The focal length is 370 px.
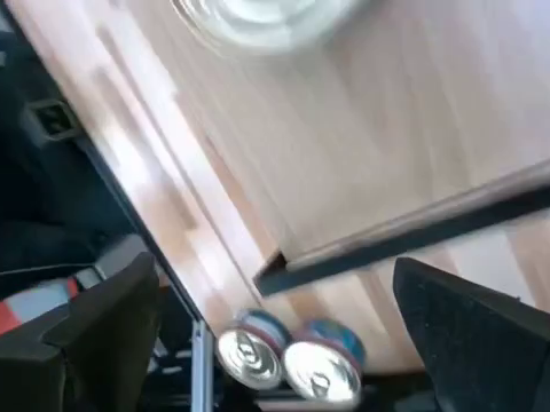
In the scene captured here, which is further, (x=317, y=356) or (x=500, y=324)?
(x=317, y=356)

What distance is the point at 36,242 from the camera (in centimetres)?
86.6

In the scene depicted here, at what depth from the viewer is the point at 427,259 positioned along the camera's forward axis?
13.08 inches

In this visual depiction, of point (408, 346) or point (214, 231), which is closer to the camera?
point (408, 346)

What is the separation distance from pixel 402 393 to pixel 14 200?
839mm

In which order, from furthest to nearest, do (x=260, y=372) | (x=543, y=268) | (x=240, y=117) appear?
1. (x=260, y=372)
2. (x=543, y=268)
3. (x=240, y=117)

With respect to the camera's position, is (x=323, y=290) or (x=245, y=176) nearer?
(x=245, y=176)

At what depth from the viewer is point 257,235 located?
0.399 metres

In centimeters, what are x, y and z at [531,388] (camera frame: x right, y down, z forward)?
(4.3, 3.1, 6.6)

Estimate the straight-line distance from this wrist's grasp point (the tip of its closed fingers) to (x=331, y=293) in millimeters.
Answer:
294

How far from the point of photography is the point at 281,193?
197 millimetres

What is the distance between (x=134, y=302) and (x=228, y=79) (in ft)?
0.434

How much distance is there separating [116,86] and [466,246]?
37.9 cm

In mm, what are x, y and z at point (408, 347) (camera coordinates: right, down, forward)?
(131, 140, 376)

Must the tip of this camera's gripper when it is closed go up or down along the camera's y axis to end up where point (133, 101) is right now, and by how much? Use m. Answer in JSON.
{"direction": "up", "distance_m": 0.133}

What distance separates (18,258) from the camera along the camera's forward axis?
0.845 meters

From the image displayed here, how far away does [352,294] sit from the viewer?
37.9cm

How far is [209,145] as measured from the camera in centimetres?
37.8

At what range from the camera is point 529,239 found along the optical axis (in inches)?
11.59

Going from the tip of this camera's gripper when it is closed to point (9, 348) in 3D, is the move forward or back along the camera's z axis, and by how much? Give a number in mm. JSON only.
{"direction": "back", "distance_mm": 56}

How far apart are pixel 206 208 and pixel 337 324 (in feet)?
0.619

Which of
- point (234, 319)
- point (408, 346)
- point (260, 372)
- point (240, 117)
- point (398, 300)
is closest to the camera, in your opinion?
point (398, 300)

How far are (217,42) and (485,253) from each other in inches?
10.42

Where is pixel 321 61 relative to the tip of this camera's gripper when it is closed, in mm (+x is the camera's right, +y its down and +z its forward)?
(18, -82, 54)

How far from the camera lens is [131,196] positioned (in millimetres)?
455

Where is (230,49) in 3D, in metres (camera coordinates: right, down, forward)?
(-0.021, -0.074, 0.176)

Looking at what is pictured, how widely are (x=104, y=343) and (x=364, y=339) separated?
1.199 ft
